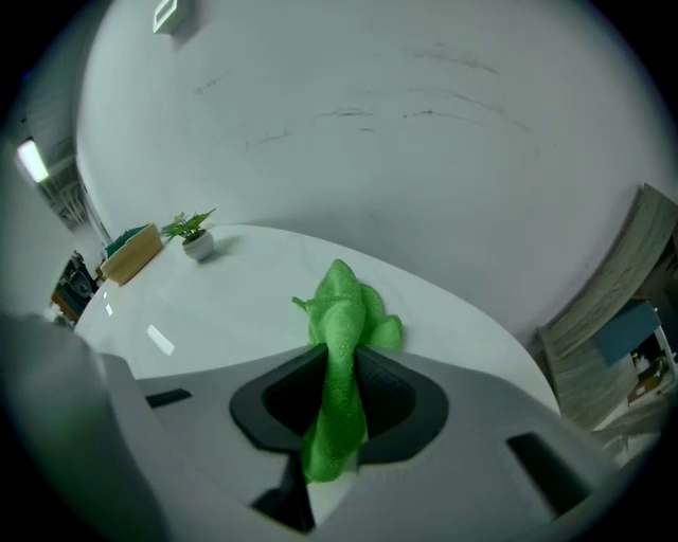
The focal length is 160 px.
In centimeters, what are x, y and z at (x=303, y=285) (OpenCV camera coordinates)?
(-4.6, 2.4, 19.2)

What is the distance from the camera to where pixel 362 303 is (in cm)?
12.9

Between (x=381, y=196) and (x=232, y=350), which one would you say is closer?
(x=232, y=350)

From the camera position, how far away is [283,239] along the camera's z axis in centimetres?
27.4

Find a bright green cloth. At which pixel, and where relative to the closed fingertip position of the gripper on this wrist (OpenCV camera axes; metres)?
(342, 317), offset (0.008, -0.016, 0.006)

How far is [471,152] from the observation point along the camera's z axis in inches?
6.47

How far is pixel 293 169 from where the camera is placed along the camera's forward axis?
247 mm

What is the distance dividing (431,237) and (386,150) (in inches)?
6.83

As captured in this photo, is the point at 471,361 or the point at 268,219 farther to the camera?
the point at 268,219

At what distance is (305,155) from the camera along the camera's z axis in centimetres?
22.7

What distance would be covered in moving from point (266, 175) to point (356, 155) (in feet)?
0.56

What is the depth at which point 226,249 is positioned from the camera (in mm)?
275

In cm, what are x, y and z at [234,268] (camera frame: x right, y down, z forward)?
(-17.1, 0.5, 22.9)

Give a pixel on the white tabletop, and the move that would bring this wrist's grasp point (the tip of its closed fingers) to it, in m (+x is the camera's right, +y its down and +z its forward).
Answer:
[222, 308], offset (-0.143, 0.002, 0.066)

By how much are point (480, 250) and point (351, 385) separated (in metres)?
0.34

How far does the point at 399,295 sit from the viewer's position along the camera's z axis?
0.17 metres

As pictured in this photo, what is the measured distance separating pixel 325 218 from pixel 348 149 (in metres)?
0.13

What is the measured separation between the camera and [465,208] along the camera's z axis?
0.22 m

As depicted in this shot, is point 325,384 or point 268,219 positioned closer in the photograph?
point 325,384
